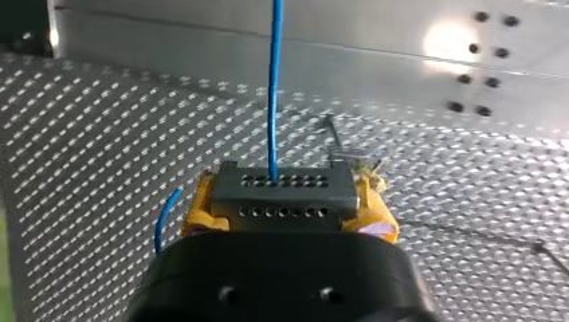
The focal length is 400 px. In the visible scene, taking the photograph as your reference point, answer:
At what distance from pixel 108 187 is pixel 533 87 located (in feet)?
1.62

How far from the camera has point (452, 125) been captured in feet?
1.48

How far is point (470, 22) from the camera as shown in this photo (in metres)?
0.41

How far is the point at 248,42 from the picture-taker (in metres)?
0.42

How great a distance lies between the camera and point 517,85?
43.3 cm

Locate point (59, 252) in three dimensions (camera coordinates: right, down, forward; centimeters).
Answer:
(-29.4, 10.5, 52.7)

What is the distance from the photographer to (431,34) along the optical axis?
41.6 centimetres

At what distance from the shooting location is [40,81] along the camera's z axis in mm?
446

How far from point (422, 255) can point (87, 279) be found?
440 millimetres

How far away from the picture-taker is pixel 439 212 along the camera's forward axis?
49.1 cm

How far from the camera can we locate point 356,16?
412 millimetres

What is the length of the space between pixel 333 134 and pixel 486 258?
25.7cm

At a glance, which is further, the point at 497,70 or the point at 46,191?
the point at 46,191

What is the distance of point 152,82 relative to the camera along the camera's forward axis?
440mm

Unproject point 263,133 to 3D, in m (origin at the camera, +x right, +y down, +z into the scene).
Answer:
(-0.026, -0.044, 0.460)

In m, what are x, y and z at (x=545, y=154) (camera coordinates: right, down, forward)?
(0.295, -0.020, 0.461)

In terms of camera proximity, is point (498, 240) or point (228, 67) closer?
point (228, 67)

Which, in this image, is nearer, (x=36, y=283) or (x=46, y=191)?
(x=46, y=191)

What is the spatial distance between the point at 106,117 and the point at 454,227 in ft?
1.41

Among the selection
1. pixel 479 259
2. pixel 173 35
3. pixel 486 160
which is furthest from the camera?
pixel 479 259

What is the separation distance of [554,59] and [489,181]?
14.6cm

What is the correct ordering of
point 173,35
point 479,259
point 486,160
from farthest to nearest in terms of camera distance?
1. point 479,259
2. point 486,160
3. point 173,35

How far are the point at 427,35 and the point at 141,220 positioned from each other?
0.39m
